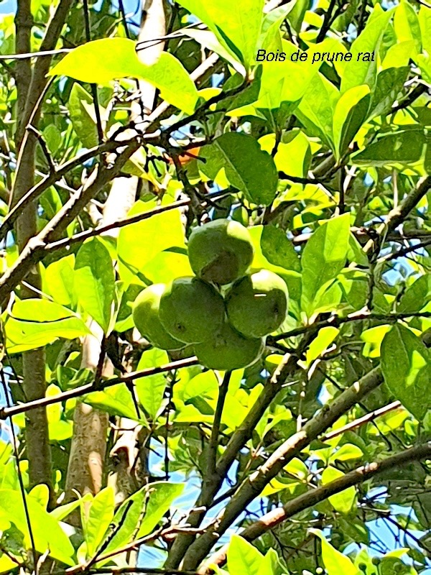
Okay, the cluster of green fruit at column 215, row 301 versus the tree branch at column 280, row 463: which one's closer to the camera? The cluster of green fruit
How far off is the green fruit at column 229, row 350 from whoever took this picture? 14.6 in
How far is the shaded leaf at column 95, row 281 from where the picture was taken? 15.7 in
Estimate the distance from the camera to the green leaf at column 129, row 65. 13.2 in
What's the distance to point column 231, row 307 from the camera position? 14.4 in
